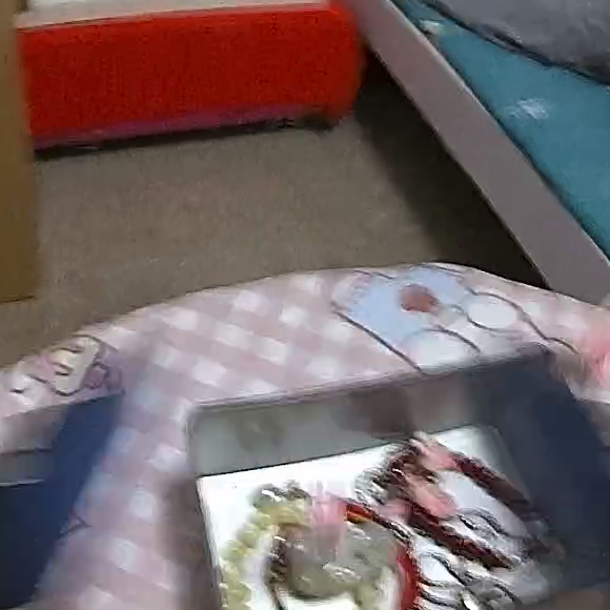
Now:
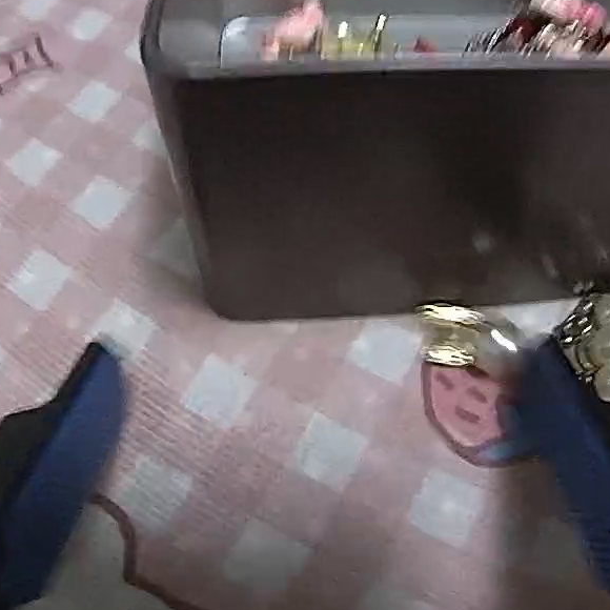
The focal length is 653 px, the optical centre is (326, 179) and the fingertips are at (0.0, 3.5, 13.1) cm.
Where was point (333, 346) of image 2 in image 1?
out of view
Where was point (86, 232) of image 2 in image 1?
out of view
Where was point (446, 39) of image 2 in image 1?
[340, 476]
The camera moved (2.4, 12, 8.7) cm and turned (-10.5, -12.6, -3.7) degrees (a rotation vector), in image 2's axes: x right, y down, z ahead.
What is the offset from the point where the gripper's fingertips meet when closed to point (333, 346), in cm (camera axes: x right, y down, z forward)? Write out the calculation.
Same point in image 1: out of view, so can't triangulate
Depth by eye ≈ 12.6 cm
Right of the camera = (x - centre x) * depth / focal length = (333 - 326) * 12.6 / 653 = 0.1 cm
Down from the camera = (y - centre y) * depth / focal length = (346 - 179) * 12.6 / 653 = 3.2 cm
Offset = (right, down, depth) - fingertips = (0.1, 3.2, 12.6) - (0.0, 3.5, 13.1) = (0.1, -0.3, -0.5) cm
Between the fingers? yes
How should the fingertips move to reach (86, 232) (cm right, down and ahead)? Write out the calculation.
Same point in image 1: out of view, so can't triangulate
Depth by eye ≈ 14.0 cm
Right of the camera ≈ -5.4 cm
Down from the camera ≈ 1.2 cm
Offset = (right, down, depth) - fingertips = (-5.4, 1.2, 14.0) - (0.0, 3.5, 13.1) = (-5.4, -2.3, 0.9) cm
Between the fingers? no
